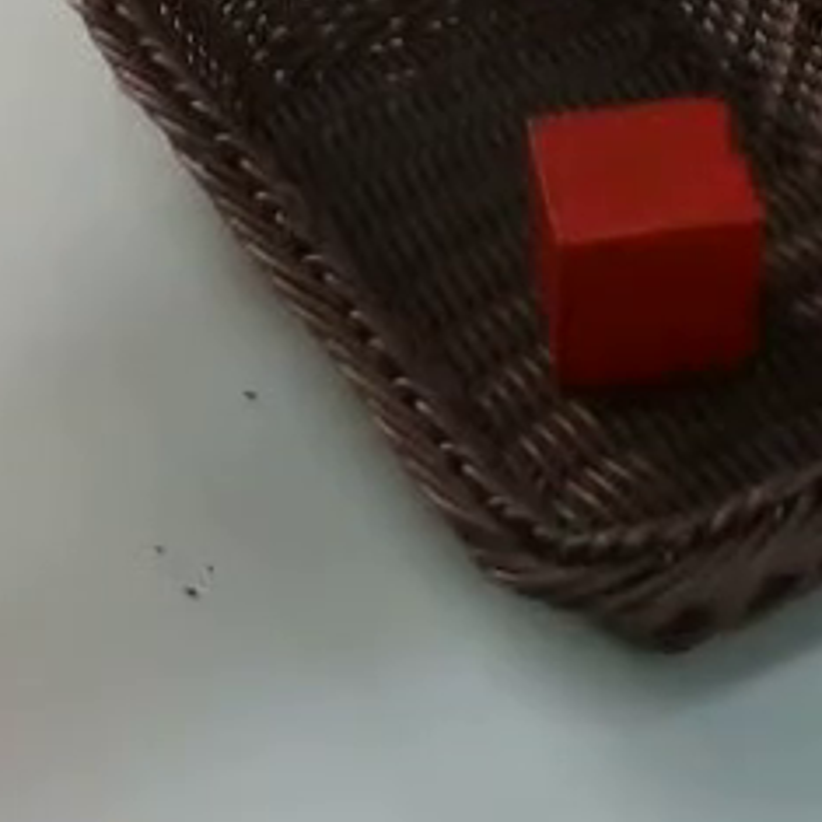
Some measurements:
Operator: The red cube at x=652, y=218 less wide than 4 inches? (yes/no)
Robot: yes
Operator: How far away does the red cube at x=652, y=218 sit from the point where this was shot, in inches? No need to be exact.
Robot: 20 inches
